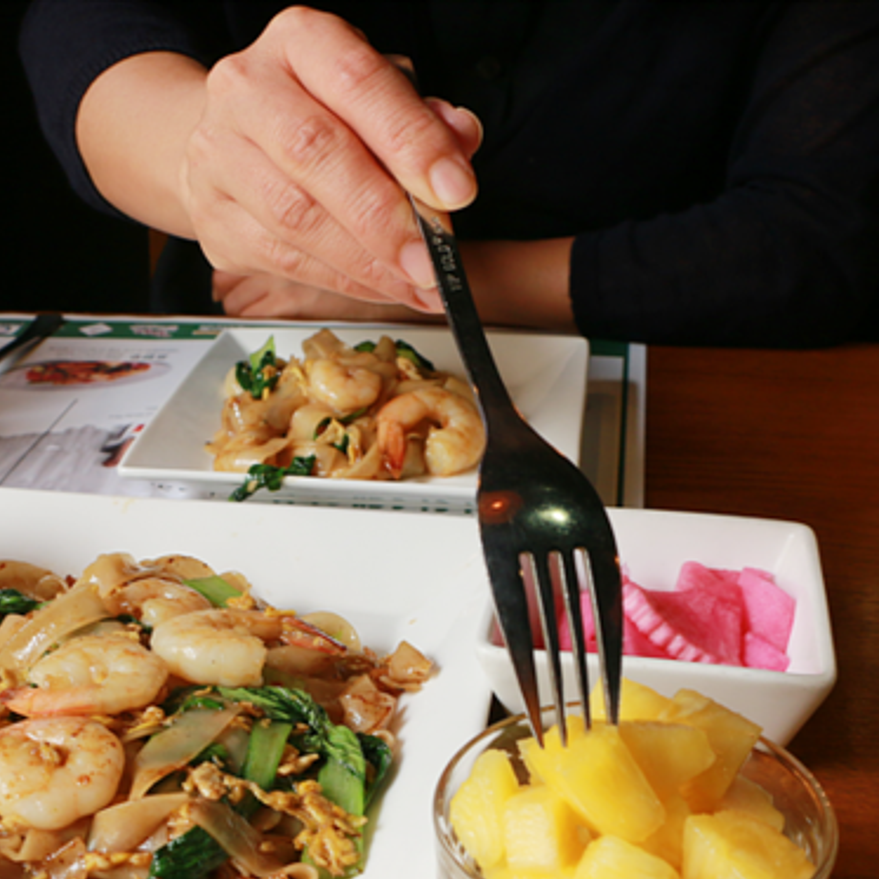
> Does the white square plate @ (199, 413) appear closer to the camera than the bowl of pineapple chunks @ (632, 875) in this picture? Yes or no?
no
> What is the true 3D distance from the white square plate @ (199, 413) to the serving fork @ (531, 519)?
326 millimetres
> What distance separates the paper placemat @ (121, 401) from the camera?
762 millimetres
